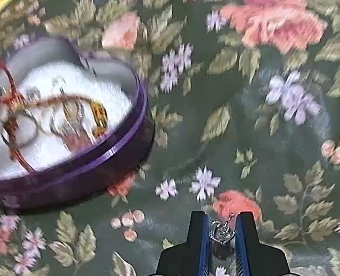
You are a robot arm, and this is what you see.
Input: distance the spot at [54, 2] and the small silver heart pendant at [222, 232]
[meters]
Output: 0.248 m
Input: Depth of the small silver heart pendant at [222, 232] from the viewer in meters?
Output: 0.132 m
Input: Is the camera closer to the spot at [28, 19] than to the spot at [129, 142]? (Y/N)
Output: N
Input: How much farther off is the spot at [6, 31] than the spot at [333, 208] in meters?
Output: 0.126 m
